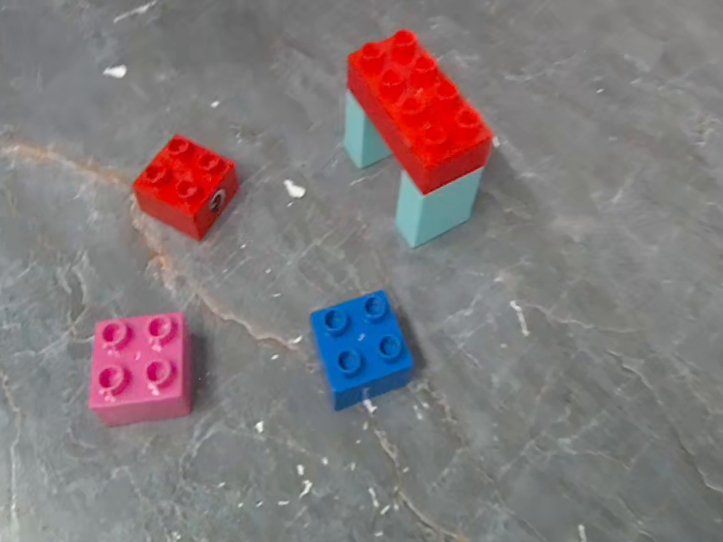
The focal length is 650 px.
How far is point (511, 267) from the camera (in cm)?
29.2
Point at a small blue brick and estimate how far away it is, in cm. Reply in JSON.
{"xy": [359, 336], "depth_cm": 24.8}
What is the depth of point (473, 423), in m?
0.253
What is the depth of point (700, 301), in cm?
29.0
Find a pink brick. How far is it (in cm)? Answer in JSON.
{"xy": [139, 356], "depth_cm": 23.8}
